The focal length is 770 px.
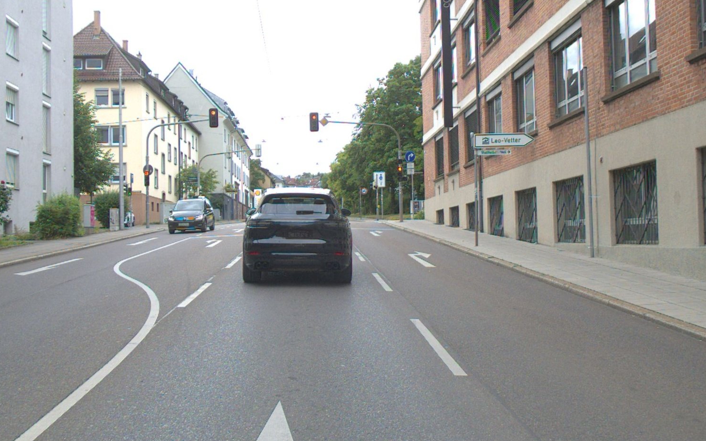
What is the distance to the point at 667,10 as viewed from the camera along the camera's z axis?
14363 mm

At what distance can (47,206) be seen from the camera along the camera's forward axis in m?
30.9

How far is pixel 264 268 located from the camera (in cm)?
1305

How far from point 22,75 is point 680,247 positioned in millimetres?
29387

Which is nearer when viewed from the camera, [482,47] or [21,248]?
[21,248]

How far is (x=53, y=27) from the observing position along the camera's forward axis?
3806 centimetres

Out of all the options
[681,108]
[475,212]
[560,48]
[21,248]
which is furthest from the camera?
[475,212]

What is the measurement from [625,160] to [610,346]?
8.98m

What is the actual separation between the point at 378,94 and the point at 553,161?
163 ft

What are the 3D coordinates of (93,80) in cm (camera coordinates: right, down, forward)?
(-2080, -1066, 6061)

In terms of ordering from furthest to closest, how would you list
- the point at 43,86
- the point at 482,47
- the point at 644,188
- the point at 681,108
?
the point at 43,86
the point at 482,47
the point at 644,188
the point at 681,108

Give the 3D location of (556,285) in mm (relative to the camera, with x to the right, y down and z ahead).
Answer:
(3632, 1100, 13838)

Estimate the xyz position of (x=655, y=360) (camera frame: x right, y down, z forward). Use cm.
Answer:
(292, 128, 754)

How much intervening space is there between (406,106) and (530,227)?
1659 inches

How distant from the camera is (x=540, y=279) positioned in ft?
48.8

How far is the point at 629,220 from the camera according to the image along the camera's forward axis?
1670cm

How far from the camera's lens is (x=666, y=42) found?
47.2 ft

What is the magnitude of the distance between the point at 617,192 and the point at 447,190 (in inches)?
812

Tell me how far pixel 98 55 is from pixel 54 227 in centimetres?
3478

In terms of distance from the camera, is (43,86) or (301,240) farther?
(43,86)

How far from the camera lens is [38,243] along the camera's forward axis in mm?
28833

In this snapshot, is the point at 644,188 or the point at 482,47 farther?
the point at 482,47

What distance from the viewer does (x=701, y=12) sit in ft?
43.8
